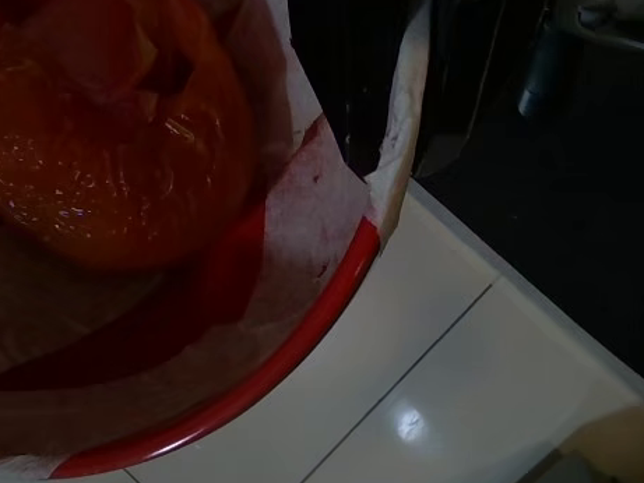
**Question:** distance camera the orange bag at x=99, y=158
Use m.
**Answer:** About 0.155 meters.

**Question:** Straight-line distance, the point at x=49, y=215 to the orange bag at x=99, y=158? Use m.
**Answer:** About 0.021 meters.

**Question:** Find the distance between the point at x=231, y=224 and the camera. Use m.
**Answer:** About 0.183 meters.

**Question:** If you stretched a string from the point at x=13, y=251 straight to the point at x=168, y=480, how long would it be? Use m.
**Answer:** About 0.725 meters.

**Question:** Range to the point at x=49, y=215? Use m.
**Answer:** About 0.156 meters.

